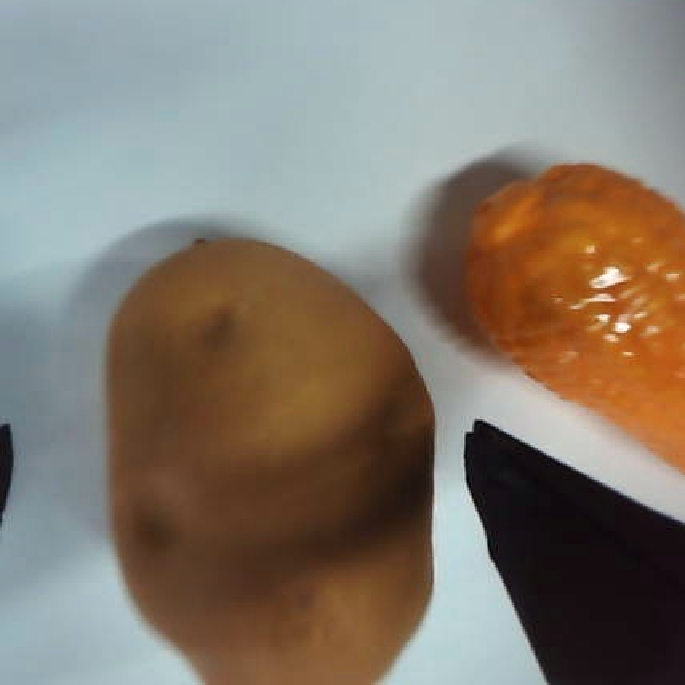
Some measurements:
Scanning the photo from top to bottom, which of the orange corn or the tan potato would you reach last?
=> the tan potato
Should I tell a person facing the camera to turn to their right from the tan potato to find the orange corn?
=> no
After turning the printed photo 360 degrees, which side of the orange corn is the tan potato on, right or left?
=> left
